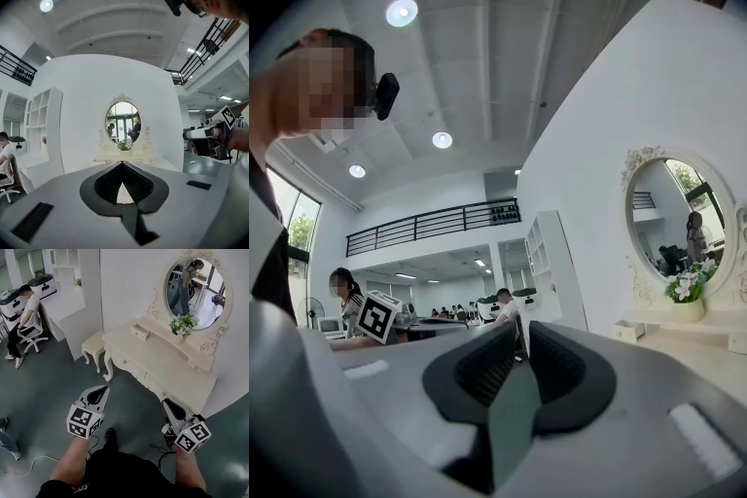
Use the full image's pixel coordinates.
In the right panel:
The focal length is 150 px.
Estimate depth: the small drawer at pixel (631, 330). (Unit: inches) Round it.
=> Looks like 18 in.
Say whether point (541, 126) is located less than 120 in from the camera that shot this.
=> No.
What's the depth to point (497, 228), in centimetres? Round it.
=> Maybe 398 cm.
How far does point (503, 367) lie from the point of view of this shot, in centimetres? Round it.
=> It's roughly 9 cm from the lens.
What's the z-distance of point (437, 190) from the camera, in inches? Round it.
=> 185 in from the camera.
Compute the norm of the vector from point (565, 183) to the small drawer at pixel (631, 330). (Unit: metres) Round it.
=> I get 1.30 m.
